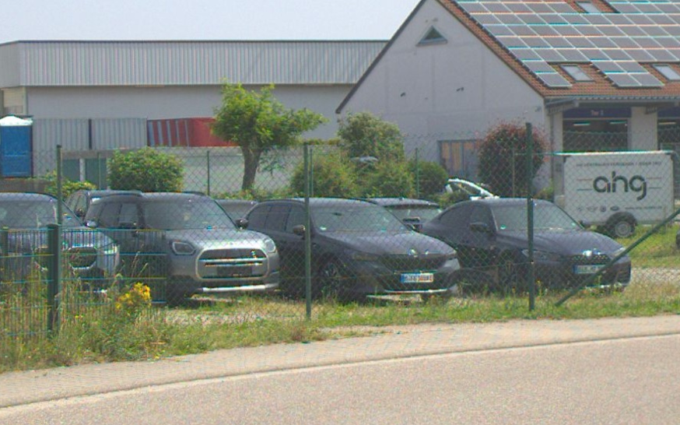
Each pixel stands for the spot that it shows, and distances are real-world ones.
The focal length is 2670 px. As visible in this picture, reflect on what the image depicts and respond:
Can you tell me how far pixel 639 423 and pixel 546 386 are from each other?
2622mm

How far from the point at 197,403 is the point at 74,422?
157 cm

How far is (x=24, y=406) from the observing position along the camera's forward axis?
1770cm

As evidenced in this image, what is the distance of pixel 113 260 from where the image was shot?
71.7 feet

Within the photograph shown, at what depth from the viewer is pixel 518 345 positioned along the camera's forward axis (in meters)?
23.7

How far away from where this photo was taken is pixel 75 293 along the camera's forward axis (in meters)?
21.0

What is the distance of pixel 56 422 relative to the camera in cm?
1692

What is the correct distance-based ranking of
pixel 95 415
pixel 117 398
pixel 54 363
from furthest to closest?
pixel 54 363, pixel 117 398, pixel 95 415

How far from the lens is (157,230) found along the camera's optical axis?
72.4ft

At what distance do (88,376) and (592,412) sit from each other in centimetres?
391

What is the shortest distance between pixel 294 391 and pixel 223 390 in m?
0.54

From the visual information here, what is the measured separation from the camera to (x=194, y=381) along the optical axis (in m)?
19.8

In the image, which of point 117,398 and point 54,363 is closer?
point 117,398

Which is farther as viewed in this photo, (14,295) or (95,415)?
(14,295)

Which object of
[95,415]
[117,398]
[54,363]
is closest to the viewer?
[95,415]

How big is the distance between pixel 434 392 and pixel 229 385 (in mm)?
1539

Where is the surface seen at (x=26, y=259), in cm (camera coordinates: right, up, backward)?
(-258, -38, -2185)

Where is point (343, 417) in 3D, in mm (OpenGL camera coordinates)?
(21, -1346, -17617)

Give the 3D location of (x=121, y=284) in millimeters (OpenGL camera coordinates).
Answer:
(-1763, -576, -21538)

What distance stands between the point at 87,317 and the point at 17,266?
923 mm

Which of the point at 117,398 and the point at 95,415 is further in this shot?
the point at 117,398

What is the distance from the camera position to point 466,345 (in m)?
23.6

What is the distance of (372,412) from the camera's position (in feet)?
58.9
